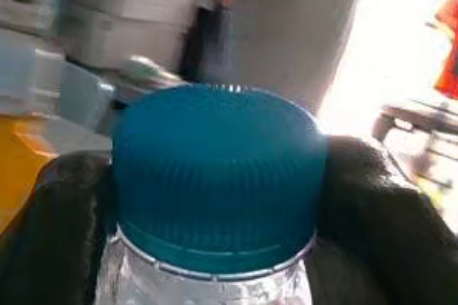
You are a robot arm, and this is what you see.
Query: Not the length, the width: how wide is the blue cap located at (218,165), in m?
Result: 0.03
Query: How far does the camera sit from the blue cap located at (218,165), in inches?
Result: 3
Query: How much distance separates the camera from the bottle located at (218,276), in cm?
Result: 8
